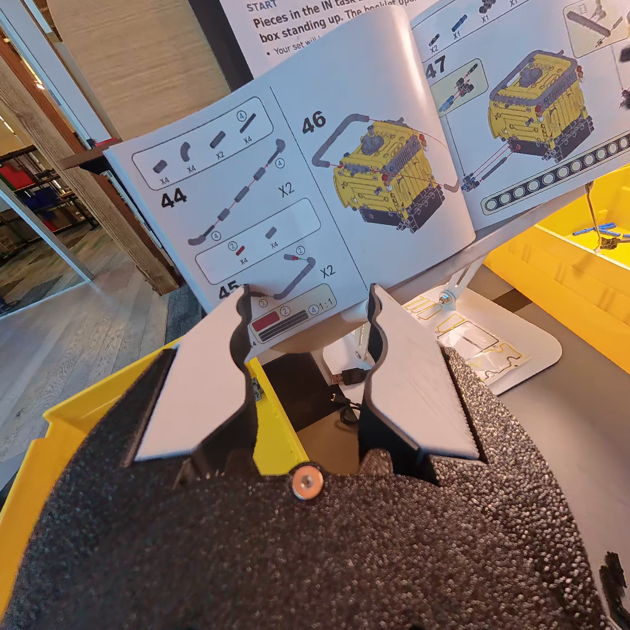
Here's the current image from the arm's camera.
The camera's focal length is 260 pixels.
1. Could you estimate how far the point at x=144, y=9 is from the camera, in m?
0.124 metres
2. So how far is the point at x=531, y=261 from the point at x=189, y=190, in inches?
13.9 inches
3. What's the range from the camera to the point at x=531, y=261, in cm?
30.2 centimetres
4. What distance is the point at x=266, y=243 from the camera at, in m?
0.142 metres
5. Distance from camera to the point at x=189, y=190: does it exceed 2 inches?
yes
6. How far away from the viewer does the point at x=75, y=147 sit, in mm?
1680 millimetres
